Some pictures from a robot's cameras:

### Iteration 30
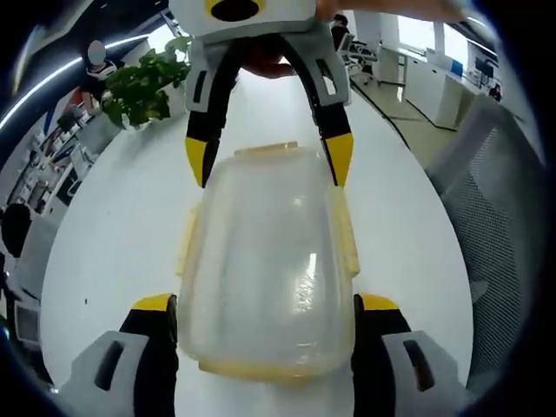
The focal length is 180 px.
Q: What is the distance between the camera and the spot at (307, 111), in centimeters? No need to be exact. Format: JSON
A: {"answer_cm": 34}
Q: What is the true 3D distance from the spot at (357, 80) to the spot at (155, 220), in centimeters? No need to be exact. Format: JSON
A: {"answer_cm": 378}

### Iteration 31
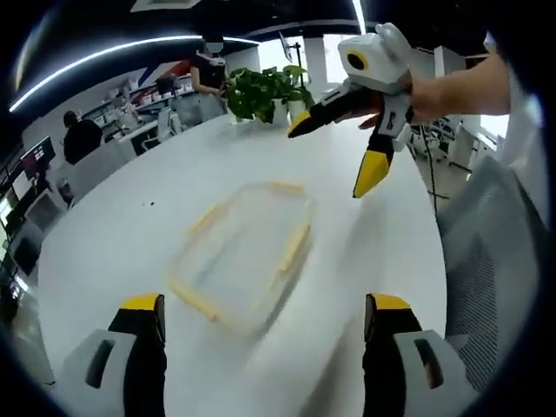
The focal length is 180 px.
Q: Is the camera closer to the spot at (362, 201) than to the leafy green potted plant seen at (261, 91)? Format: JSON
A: {"answer": true}
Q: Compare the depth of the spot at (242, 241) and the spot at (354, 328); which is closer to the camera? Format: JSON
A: {"answer": "spot at (354, 328)"}
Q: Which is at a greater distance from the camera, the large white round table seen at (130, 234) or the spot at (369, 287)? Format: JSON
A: {"answer": "large white round table seen at (130, 234)"}
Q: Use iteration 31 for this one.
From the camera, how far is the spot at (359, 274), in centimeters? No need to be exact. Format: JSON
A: {"answer_cm": 20}
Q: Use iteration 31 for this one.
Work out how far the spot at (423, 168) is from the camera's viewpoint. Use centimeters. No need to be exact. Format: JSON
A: {"answer_cm": 209}
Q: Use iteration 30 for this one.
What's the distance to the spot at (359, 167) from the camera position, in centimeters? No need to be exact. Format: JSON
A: {"answer_cm": 23}
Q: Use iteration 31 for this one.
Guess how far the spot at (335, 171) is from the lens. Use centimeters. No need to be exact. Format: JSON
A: {"answer_cm": 40}
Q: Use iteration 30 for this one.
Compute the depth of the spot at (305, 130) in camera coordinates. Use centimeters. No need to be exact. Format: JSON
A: {"answer_cm": 30}
